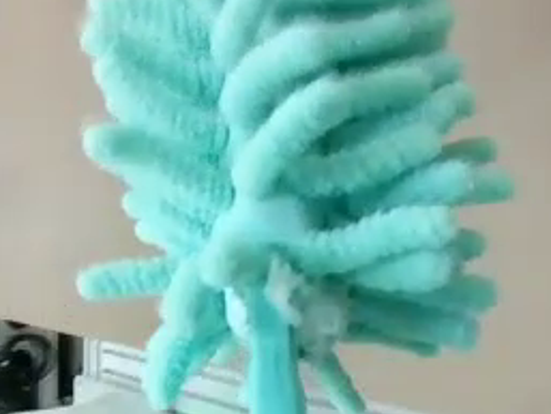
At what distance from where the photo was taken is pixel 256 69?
0.13 meters

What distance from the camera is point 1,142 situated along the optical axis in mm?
1094

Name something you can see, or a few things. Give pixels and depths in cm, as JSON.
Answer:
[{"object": "teal fluffy duster", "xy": [281, 74], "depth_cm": 13.1}]

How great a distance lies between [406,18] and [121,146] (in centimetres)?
5.8

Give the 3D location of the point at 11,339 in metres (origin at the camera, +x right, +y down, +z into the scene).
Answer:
(-0.824, 0.399, 2.319)

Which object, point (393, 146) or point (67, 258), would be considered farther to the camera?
point (67, 258)

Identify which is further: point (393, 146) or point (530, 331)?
point (530, 331)

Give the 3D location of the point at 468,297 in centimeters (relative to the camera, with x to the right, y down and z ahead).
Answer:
(3.6, 1.6, 14.2)

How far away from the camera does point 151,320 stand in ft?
2.68

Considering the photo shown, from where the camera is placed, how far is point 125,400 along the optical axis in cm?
100.8

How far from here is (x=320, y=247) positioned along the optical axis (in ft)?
0.43

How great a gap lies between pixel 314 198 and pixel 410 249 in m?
0.02

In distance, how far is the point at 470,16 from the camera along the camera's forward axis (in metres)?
0.59

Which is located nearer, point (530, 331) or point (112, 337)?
point (530, 331)

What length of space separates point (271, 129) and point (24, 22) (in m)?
1.04

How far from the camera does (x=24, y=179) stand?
3.405 feet

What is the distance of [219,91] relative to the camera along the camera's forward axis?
5.59 inches
